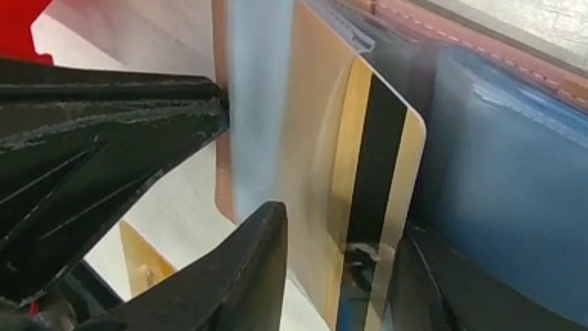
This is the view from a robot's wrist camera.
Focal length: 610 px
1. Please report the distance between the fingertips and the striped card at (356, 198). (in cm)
1.8 cm
